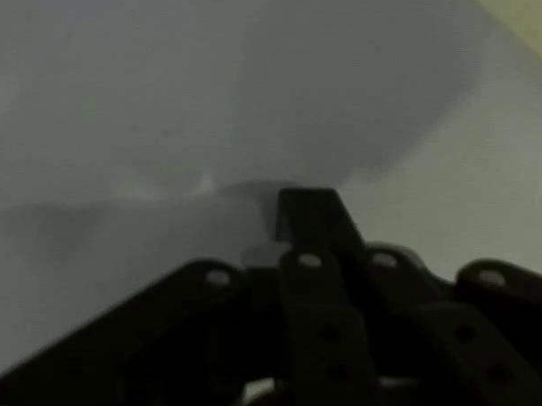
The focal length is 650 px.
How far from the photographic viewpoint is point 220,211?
0.180m

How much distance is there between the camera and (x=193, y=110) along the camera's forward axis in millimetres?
178

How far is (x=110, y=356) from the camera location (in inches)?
3.84

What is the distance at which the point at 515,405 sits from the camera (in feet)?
0.285

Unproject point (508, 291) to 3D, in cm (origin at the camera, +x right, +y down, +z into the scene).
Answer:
(4.1, 1.5, 12.3)

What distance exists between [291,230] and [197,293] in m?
0.038

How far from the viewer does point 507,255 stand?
0.191 meters

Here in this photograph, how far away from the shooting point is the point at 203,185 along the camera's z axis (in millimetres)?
179

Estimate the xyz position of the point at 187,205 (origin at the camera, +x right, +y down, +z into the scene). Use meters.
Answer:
(-0.023, 0.001, 0.178)

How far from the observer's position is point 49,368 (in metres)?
0.094

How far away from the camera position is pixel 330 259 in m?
0.131

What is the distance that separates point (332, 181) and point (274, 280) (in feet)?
0.203

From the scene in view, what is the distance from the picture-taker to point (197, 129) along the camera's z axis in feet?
0.586

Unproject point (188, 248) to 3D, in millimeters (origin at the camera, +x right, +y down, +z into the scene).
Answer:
(-23, 12, 178)
